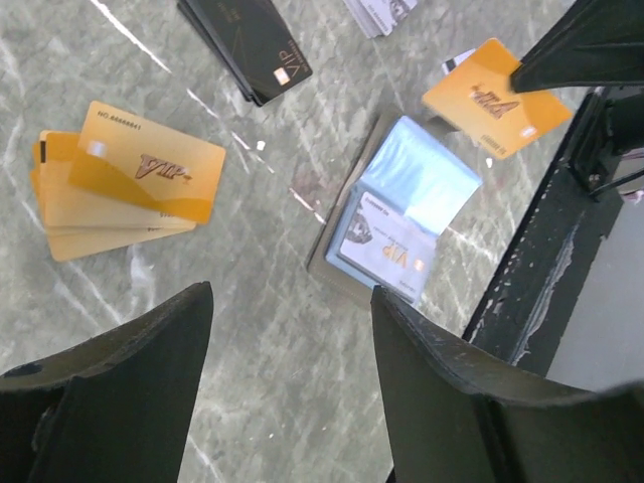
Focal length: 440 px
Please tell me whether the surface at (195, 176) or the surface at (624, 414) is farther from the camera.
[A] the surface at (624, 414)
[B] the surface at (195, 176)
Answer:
B
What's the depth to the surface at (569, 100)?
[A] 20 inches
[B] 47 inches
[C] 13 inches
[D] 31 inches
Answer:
A
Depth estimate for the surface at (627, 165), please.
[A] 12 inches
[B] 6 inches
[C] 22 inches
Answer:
C
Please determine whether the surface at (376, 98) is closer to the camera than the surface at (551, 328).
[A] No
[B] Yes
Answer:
B
